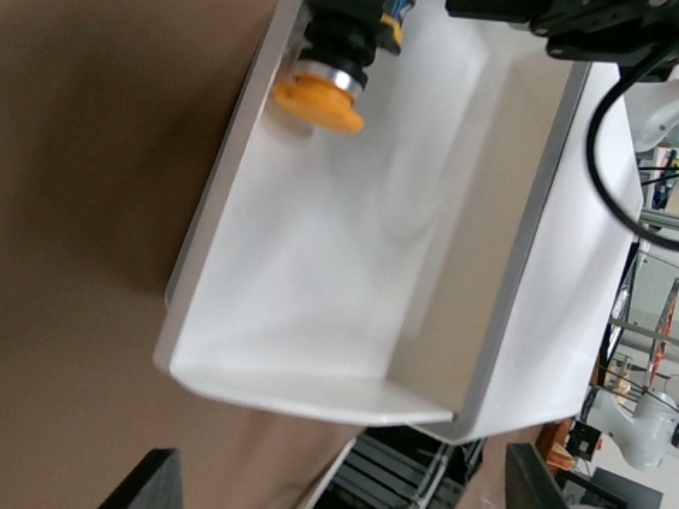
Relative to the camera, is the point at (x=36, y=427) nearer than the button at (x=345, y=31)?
no
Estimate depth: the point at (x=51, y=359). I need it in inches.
16.6
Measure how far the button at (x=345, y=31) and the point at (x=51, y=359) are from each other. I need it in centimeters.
34.6
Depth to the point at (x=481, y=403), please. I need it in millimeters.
305
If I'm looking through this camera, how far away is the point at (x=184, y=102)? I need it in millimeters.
447
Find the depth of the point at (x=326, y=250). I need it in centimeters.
28.4
